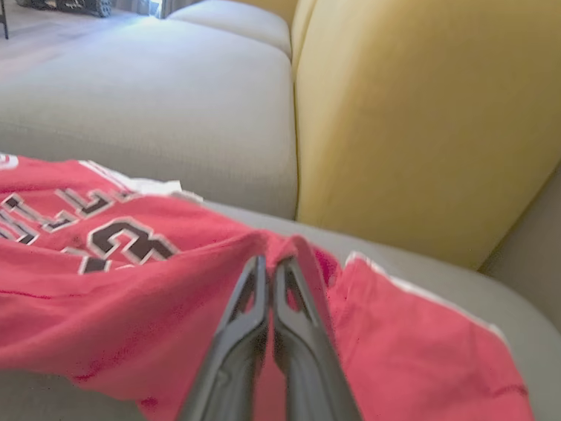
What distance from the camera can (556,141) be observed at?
478 mm

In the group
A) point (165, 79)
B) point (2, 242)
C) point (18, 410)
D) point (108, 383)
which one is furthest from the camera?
point (165, 79)

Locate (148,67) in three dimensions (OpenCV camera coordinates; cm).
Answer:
(-28.9, -31.1, 80.8)

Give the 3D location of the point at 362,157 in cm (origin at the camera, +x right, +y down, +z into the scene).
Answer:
(11.0, -7.1, 50.8)

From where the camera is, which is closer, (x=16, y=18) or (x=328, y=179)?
(x=328, y=179)

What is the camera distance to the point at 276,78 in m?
1.064

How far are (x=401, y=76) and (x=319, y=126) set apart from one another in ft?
0.562

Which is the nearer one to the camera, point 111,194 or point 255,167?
point 111,194

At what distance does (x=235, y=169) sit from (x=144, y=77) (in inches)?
12.71

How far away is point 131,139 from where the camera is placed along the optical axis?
0.565 m

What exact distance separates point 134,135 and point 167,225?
0.328m

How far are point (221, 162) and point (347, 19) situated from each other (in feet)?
1.038

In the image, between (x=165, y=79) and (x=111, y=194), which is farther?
(x=165, y=79)

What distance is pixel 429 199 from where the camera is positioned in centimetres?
52.6

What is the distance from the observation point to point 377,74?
1.518 ft

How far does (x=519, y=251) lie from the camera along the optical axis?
551mm

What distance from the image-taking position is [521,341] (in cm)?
35.4

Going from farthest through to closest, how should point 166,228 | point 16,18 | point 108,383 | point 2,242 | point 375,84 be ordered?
point 16,18 → point 375,84 → point 166,228 → point 2,242 → point 108,383

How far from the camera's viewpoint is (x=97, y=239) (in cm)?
26.9

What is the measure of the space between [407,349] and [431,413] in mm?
40

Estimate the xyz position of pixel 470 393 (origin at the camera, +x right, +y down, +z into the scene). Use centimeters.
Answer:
(12.3, 11.8, 23.2)

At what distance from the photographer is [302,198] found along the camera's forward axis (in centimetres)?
61.7

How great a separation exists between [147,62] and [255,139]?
0.370 m
